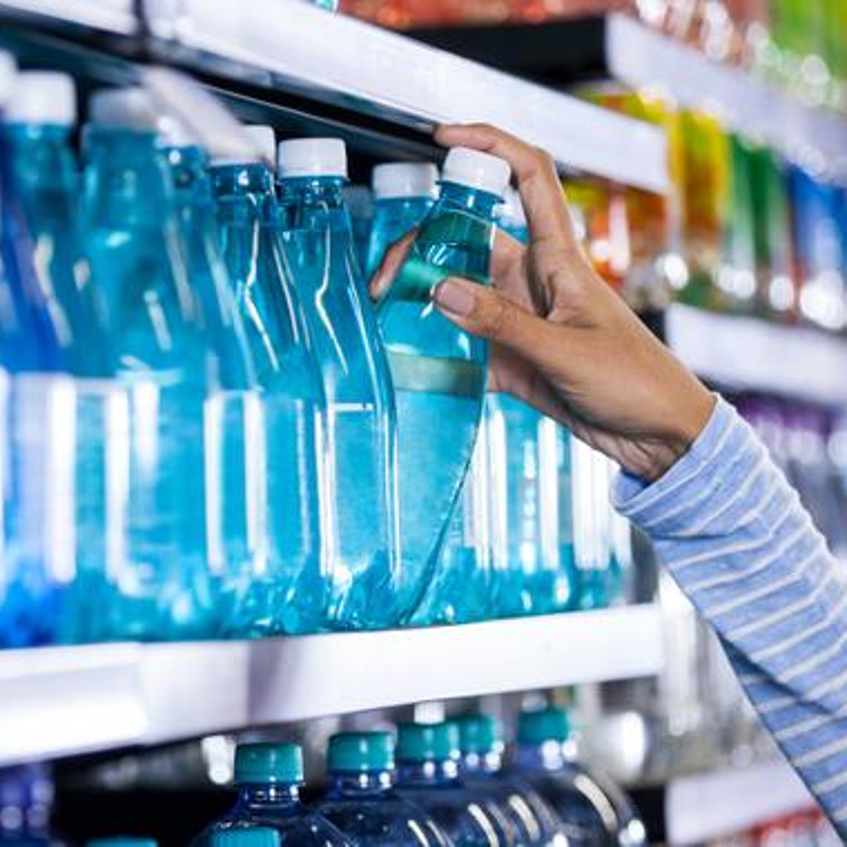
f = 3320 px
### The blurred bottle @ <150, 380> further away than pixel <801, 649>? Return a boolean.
False

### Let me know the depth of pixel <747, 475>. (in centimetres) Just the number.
169.5

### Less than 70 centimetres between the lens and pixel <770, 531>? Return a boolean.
False

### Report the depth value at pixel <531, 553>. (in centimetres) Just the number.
171.0

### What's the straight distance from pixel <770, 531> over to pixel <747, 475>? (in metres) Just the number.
0.033

